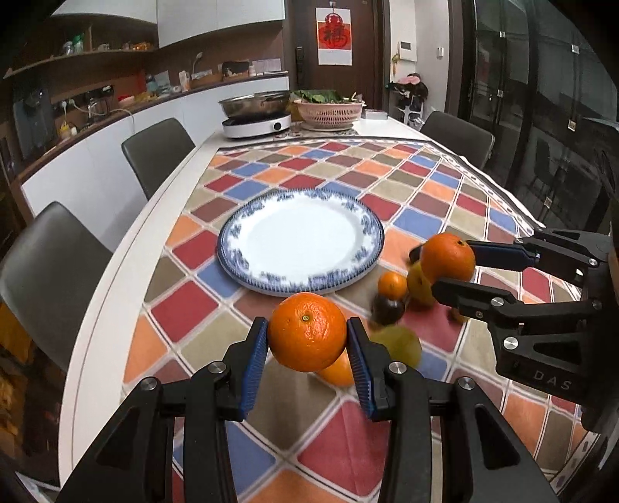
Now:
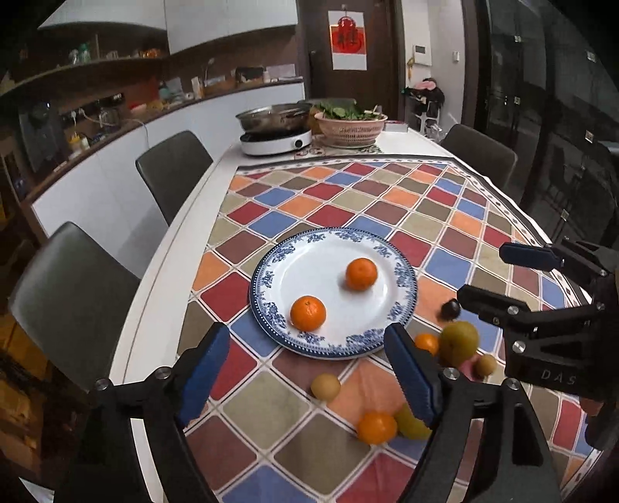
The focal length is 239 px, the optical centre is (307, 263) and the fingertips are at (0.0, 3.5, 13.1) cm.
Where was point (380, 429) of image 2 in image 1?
[346, 373]
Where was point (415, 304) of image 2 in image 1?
[381, 250]
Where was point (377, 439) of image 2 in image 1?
[343, 384]
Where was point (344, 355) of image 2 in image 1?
[305, 291]
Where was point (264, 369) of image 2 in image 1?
[225, 310]
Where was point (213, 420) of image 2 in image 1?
[170, 364]
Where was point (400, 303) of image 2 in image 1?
[366, 248]
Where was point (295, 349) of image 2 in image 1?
[256, 288]
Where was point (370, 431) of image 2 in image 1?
[335, 376]
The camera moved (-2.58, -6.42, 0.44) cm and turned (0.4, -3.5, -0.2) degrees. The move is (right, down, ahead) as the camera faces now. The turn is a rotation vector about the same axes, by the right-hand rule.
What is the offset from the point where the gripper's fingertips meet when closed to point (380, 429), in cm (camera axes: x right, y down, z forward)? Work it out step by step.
In image 1: (346, 373)
Lens distortion: too large to triangulate
Estimated depth ≈ 16.0 cm
Right of the camera ≈ 6.2 cm
Down from the camera ≈ 14.1 cm
Offset = (right, down, depth) − fingertips = (6.2, 14.1, 16.0) − (0.0, 3.5, 13.1) = (6.2, 10.6, 2.9) cm
Would the fingertips close on that exact spot? no
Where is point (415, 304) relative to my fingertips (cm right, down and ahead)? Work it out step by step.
In image 1: (381, 250)
Lens distortion: too large to triangulate
Estimated depth ≈ 26.4 cm
Right of the camera ≈ 13.1 cm
Down from the camera ≈ 4.9 cm
Offset = (right, down, depth) − fingertips = (13.1, 4.9, 26.4) − (0.0, 3.5, 13.1) = (13.1, 1.4, 13.3) cm
Would the fingertips close on that exact spot? no
